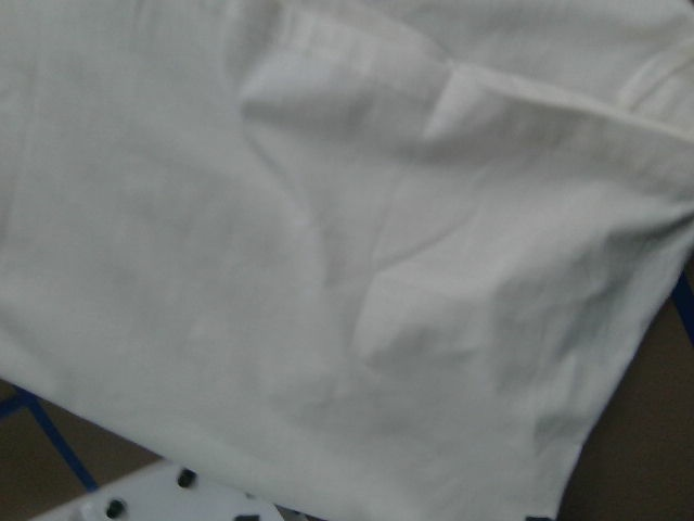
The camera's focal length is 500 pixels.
> What distance is the point at (x=336, y=207) from the camera at?
25.1 cm
> the depth at the point at (x=644, y=432)?
25.7 cm
> Tell me the distance between the camera and the point at (x=461, y=233).
24.7 cm
> Please report the distance between the lens and the point at (x=258, y=156).
25.2 cm
> Along the viewing direction, how far away is the point at (x=414, y=232)?
25.0 cm
> How far is it from the point at (x=461, y=233) over to the point at (x=644, y=432)?
14.1 cm
